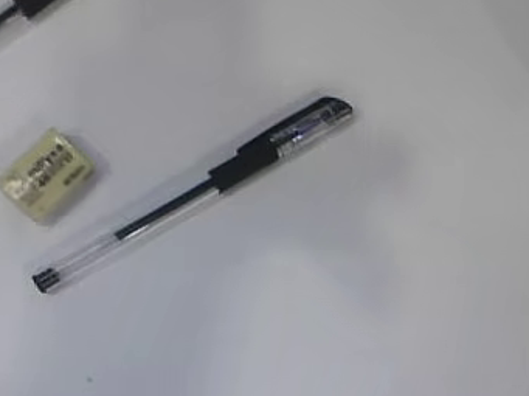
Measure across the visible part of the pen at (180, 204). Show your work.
Real span ≈ 14.9 cm
Edges: (40, 290), (346, 103)
Span in pixels = √((346 − 40)² + (290 − 103)²) = 359 px
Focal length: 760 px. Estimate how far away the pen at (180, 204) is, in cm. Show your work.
Depth = focal length × real span / span in pixels = 760 × 14.9 / 359 = 31.5 cm
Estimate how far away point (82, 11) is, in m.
0.317
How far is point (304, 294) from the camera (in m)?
0.325
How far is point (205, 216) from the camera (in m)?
0.320
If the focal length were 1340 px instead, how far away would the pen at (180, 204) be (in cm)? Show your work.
Depth = focal length × real span / span in pixels = 1340 × 14.9 / 359 = 55.6 cm
